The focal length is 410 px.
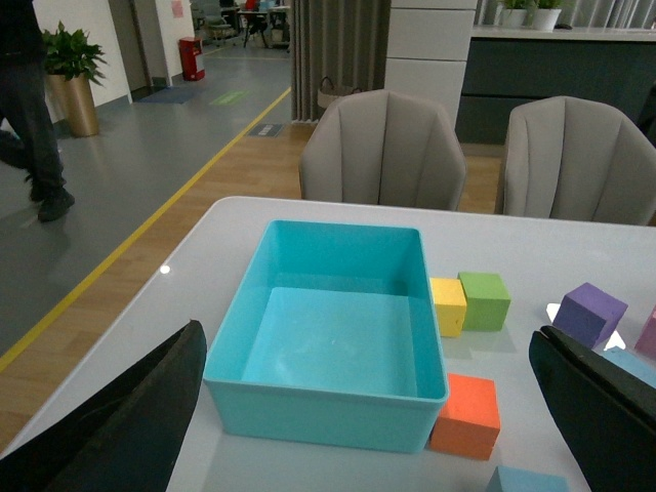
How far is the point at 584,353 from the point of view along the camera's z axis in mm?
86

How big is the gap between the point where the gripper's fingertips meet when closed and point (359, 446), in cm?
37.6

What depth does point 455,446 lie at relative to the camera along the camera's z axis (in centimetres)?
42.1

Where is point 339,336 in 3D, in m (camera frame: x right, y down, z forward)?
(0.017, 0.118, 0.574)

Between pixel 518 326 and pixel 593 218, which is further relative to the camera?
pixel 593 218

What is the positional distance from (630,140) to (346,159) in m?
0.676

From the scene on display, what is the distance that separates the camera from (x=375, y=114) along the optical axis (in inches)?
38.57

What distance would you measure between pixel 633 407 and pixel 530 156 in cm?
104.3

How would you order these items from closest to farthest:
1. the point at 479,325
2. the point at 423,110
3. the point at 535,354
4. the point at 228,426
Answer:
1. the point at 535,354
2. the point at 228,426
3. the point at 479,325
4. the point at 423,110

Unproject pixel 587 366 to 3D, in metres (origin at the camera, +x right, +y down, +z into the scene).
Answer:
(0.053, 0.023, 0.082)

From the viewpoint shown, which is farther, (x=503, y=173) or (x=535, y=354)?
(x=503, y=173)

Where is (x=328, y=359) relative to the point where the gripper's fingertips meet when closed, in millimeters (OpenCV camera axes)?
(-7, 120, 437)

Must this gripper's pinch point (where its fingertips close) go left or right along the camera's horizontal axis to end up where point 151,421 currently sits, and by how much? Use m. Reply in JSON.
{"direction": "left", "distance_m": 0.042}

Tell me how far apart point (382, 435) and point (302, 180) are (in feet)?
2.342

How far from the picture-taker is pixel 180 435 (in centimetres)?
8.9

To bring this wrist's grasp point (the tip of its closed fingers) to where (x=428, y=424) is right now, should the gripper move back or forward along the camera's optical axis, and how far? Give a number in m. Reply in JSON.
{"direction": "forward", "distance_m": 0.288}

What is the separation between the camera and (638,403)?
71 millimetres

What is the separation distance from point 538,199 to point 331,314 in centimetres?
68.8

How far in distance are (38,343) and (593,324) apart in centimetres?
178.3

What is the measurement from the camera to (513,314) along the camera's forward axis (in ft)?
2.031

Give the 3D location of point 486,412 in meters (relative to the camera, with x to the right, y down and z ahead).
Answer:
(0.158, 0.160, 0.405)

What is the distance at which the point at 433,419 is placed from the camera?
0.385 m

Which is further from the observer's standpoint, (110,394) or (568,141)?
(568,141)

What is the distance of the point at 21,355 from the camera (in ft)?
4.894

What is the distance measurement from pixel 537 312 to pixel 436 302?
7.59 inches

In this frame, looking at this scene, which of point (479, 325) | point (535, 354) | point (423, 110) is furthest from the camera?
point (423, 110)

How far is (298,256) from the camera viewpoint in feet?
2.222
